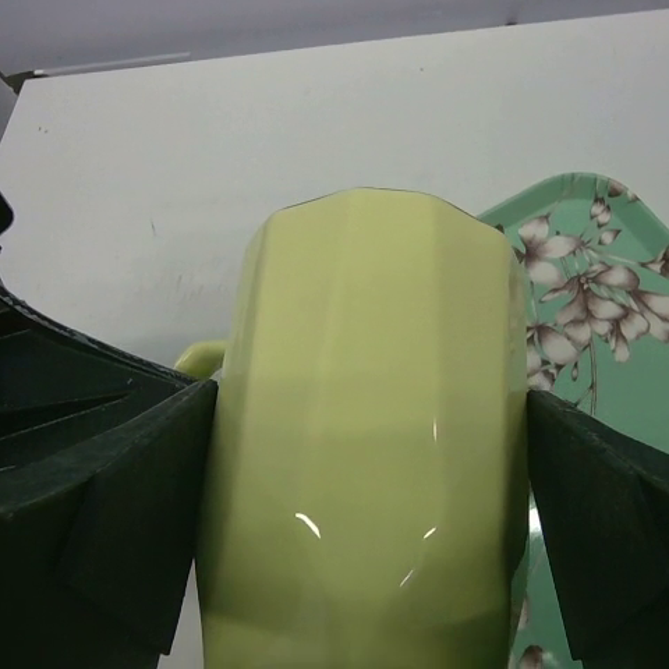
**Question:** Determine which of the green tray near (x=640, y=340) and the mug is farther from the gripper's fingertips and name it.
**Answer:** the green tray

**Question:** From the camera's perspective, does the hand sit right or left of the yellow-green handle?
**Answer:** right

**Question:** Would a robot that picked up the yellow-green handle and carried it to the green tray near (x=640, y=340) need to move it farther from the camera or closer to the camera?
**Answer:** farther

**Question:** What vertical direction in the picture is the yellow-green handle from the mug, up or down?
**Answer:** up

